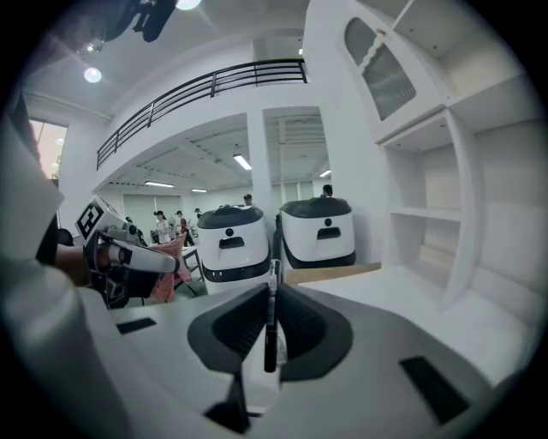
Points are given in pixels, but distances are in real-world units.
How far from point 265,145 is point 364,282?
1647 millimetres

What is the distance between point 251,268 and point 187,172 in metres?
4.389

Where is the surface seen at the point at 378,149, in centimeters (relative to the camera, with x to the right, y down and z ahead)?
(39.0, -26.8, 37.8)

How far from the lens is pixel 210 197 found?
17.141 feet

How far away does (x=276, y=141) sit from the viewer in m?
2.693

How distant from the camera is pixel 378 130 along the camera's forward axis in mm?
334

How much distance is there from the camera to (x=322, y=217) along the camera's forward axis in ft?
2.580

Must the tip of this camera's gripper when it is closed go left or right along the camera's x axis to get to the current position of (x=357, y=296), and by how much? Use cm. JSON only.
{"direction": "right", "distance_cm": 26.5}

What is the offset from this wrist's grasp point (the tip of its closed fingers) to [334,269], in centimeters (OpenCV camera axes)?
(32.5, 21.5, 53.2)

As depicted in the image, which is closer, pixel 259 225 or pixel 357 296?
pixel 357 296

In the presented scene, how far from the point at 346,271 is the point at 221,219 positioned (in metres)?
0.801

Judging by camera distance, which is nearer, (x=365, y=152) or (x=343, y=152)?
(x=365, y=152)

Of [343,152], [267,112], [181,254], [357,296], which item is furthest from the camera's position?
[267,112]

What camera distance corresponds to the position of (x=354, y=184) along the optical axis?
1002 mm

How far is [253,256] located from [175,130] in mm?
2241

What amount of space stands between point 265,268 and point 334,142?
1.447 m

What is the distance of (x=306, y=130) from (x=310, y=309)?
3094 millimetres

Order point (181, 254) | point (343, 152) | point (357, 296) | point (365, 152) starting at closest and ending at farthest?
point (357, 296)
point (365, 152)
point (343, 152)
point (181, 254)

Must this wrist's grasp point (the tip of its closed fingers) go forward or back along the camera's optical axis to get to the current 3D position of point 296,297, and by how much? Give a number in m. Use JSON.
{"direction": "back", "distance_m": 0.025}

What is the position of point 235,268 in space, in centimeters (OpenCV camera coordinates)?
(-27.9, 33.6, 83.8)

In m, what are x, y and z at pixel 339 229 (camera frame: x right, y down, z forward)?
(0.422, 0.061, 0.799)

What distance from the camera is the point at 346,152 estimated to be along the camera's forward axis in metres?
1.034

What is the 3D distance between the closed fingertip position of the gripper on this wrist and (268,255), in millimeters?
872

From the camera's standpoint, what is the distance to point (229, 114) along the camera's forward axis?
142.2cm

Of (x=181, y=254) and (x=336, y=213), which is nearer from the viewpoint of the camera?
(x=336, y=213)

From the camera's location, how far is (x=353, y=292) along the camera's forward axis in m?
0.352

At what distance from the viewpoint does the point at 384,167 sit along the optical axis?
37.2 cm
